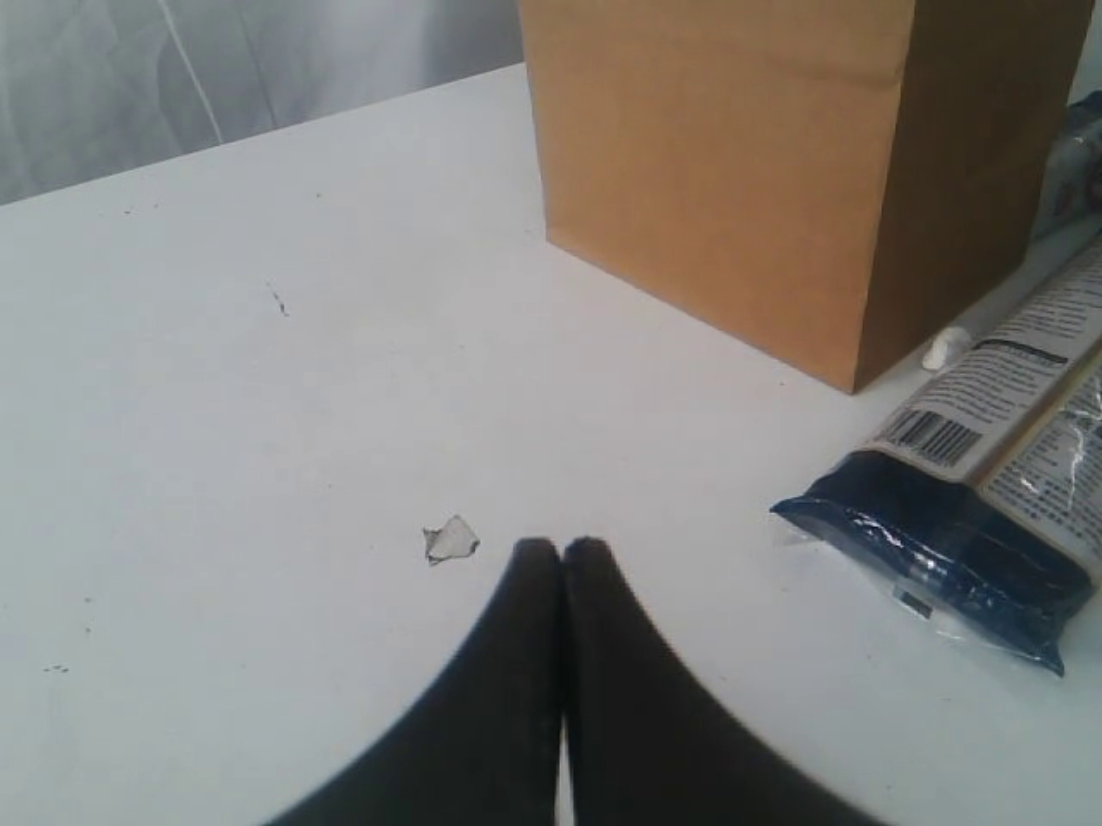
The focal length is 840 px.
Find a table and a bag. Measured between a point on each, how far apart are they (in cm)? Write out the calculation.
Table: at (259, 431), depth ≈ 38.7 cm
Bag: at (777, 155), depth ≈ 32.4 cm
Difference in the image plane ≈ 24.4 cm
Depth difference = 38.7 − 32.4 = 6.3 cm
Straight-line distance = √(difference in the image plane² + depth difference²) = √(24.4² + 6.3²) = 25.2 cm
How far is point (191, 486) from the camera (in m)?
0.363
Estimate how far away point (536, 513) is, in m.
0.327
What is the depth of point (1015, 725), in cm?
24.3
